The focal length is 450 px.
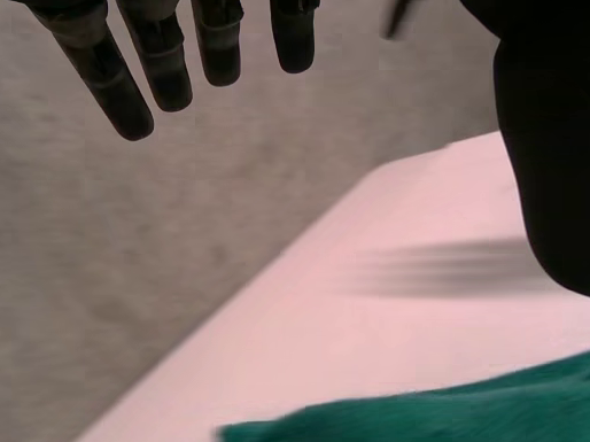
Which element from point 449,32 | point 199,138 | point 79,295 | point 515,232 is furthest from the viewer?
point 449,32

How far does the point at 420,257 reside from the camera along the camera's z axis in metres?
0.520

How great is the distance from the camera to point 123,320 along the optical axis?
2.012 ft

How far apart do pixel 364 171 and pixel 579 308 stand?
0.660 m

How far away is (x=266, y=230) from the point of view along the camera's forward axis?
0.784 m

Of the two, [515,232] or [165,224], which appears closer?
[515,232]

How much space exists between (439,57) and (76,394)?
114.0 centimetres

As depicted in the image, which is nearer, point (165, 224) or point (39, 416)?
point (39, 416)

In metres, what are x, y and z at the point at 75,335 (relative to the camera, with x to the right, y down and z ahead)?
(-0.280, 0.147, 0.573)

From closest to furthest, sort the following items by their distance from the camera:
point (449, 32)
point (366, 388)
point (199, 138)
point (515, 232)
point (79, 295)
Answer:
point (366, 388)
point (515, 232)
point (79, 295)
point (199, 138)
point (449, 32)

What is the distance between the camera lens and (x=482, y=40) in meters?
1.392

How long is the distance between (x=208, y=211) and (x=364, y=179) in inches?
14.82

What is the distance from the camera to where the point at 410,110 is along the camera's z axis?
1102 mm

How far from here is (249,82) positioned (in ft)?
2.610

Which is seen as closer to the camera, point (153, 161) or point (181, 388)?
point (181, 388)

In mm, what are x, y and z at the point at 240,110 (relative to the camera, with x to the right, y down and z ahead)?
(-92, -187, 776)

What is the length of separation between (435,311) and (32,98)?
54.1 centimetres

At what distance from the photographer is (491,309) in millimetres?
379

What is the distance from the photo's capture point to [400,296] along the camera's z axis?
0.469 m

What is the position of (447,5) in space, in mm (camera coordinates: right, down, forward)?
(427, -605, 1269)

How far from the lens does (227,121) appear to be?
2.482ft

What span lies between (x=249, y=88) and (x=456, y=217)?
427mm

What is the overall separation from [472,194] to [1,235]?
593 millimetres
